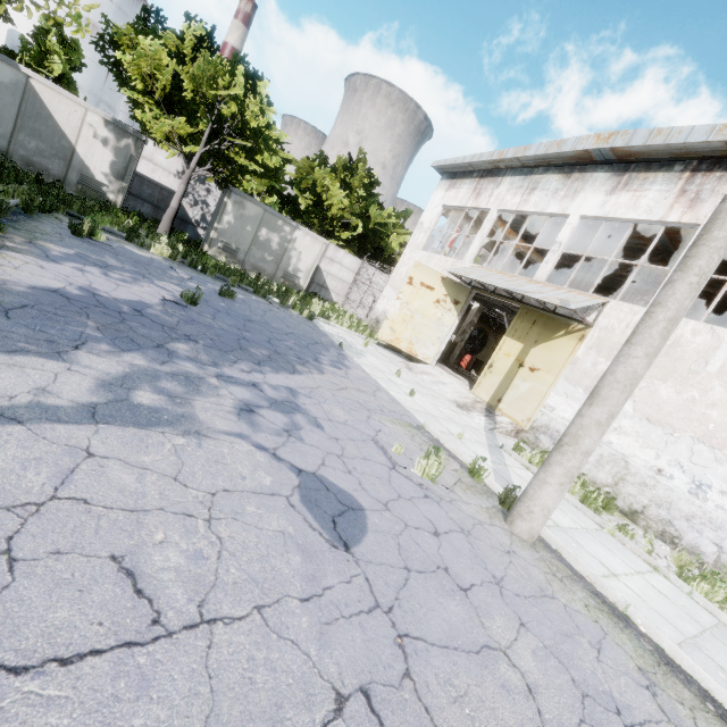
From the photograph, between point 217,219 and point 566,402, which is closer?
point 566,402

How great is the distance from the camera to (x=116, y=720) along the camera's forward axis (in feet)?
5.24

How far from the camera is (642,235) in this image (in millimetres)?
16828

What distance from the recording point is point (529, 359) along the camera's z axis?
13.1 meters

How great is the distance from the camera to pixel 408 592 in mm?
3188

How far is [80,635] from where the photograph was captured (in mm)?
1810

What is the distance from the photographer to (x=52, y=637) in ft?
5.74

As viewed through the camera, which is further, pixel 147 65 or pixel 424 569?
pixel 147 65

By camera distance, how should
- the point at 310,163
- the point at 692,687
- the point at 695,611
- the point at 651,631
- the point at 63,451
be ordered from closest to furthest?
1. the point at 63,451
2. the point at 692,687
3. the point at 651,631
4. the point at 695,611
5. the point at 310,163

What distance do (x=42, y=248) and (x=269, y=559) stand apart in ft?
25.8

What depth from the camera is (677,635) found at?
4.87 metres

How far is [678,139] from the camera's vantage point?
35.1ft

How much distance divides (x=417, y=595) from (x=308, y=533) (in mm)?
1103

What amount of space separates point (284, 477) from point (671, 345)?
1118cm

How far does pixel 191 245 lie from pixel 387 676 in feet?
56.7

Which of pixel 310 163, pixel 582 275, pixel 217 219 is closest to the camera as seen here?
pixel 217 219

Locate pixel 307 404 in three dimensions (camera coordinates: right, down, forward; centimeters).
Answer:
(-95, 70, 611)

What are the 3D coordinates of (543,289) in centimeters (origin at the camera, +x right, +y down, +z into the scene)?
(627, -259, 1266)

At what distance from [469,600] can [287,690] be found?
2095mm

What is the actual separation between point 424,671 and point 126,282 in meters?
8.32

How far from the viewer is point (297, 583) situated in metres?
2.71

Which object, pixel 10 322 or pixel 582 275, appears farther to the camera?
pixel 582 275

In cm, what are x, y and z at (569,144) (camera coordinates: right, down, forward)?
(775, -822, 1366)
